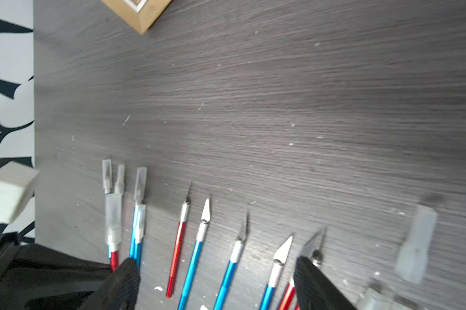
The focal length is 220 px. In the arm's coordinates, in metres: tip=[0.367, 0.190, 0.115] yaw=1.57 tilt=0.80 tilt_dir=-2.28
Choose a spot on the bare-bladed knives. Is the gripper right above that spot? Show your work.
Bare-bladed knives: pixel (192, 260)
Spot straight below the gripper: (301, 213)
Gap right in the image ≈ -0.113 m
Gap up in the image ≈ -0.065 m
Image right, in the arm's axes = (cos(yaw), sin(yaw)) = (cos(1.57), sin(1.57)) = (0.001, 1.000)
Image up, in the arm's axes = (-sin(yaw), cos(yaw)) = (-1.000, 0.001)
Move = gap right × image right + gap up × image up = -0.113 × (0.001, 1.000) + (-0.065) × (-1.000, 0.001) = (0.065, -0.113) m
Goal = tip + move = (0.367, 0.190) + (0.065, -0.113) = (0.432, 0.077) m
Length of the move = √(0.065² + (-0.113)²) = 0.130 m
Lined up (within 0.02 m)? 0.130 ≥ 0.02, so no
